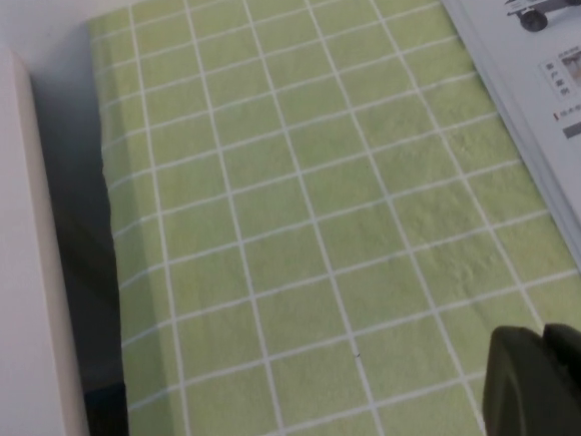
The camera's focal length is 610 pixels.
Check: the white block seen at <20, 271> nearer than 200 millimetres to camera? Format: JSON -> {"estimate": false}
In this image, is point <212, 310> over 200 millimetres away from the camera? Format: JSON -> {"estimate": true}
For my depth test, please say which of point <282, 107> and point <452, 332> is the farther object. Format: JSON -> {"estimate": "point <282, 107>"}
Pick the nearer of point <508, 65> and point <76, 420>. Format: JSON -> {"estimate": "point <76, 420>"}
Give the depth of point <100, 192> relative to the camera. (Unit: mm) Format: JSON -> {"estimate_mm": 752}
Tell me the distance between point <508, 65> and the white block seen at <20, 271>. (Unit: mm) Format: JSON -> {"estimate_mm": 368}
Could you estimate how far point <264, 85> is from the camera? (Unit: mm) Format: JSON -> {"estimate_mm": 477}
